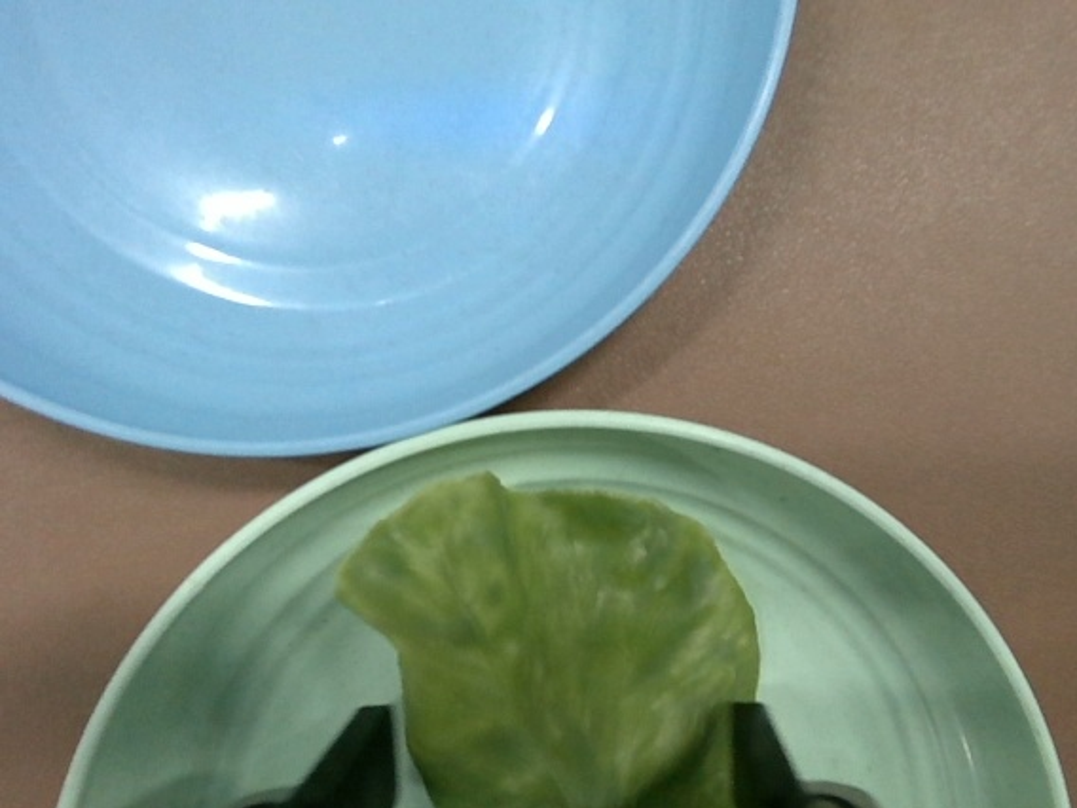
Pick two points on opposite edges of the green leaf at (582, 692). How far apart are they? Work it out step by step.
Real size ≈ 6.9 cm
Edge pixels: (404, 692), (753, 692)
Size in the image = 753 − 404 = 349 px
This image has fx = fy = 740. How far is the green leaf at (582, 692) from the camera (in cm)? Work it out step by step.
Depth = focal length × real size ÷ size in the image = 740 × 6.9 ÷ 349 = 14.6 cm
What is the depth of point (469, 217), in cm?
15.2
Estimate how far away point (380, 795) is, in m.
0.145
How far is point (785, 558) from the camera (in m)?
0.154
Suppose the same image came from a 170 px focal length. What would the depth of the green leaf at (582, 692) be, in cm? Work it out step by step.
Depth = focal length × real size ÷ size in the image = 170 × 6.9 ÷ 349 = 3.4 cm
